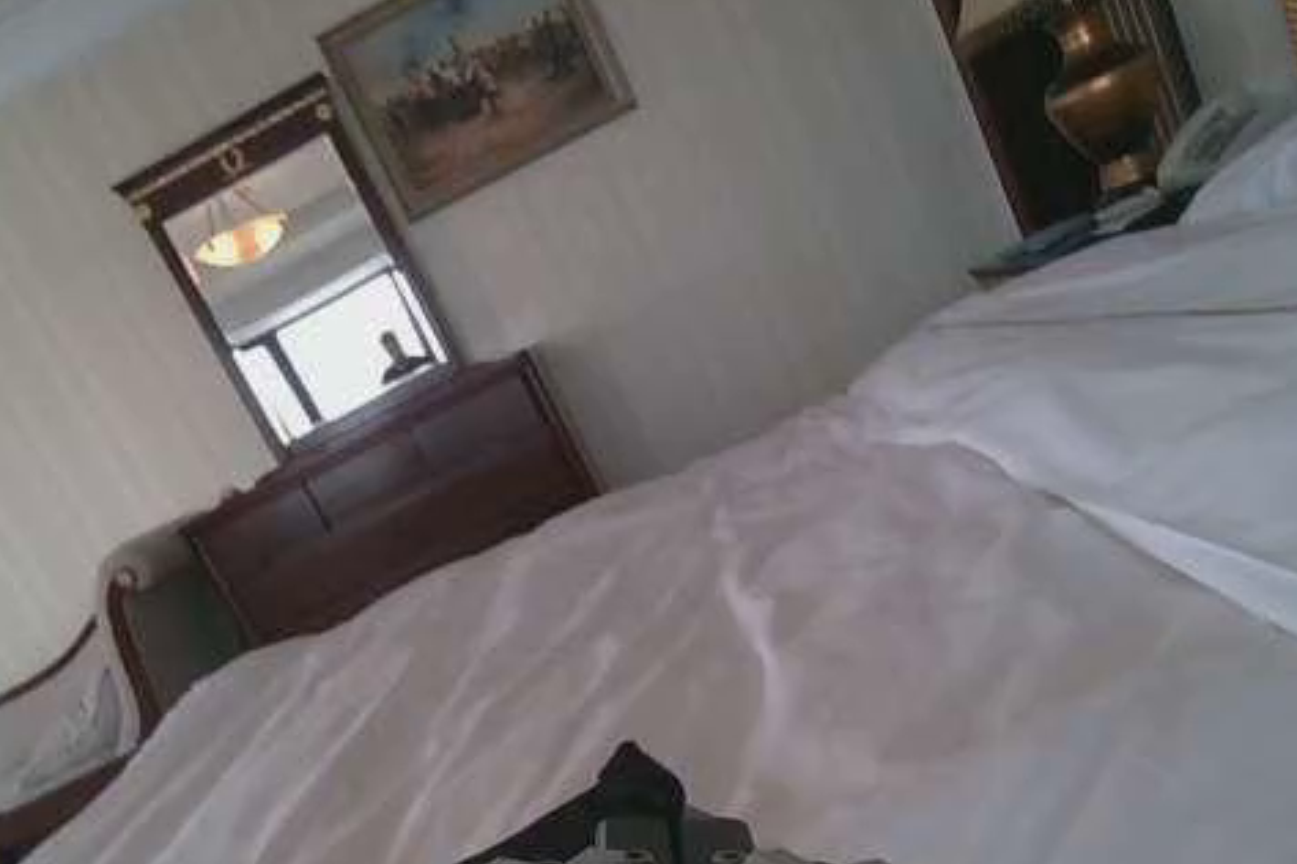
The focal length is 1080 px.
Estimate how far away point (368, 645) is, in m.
1.379
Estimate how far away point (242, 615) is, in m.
3.213
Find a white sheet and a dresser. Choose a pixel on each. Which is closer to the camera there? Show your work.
White sheet: pixel (911, 656), depth ≈ 61.1 cm
Dresser: pixel (467, 459), depth ≈ 311.2 cm
Compare the depths: 61.1 < 311.2
Closer to the camera: white sheet
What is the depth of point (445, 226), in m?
3.401
